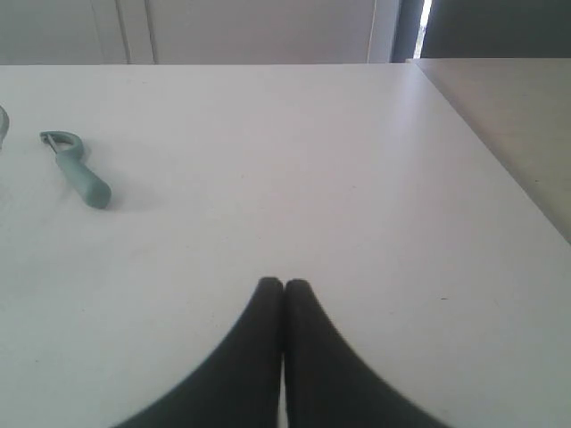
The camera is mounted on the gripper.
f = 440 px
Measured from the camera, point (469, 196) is 0.42 m away.
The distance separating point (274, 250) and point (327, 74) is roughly 0.40 m.
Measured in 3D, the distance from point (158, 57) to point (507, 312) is 0.77 m.
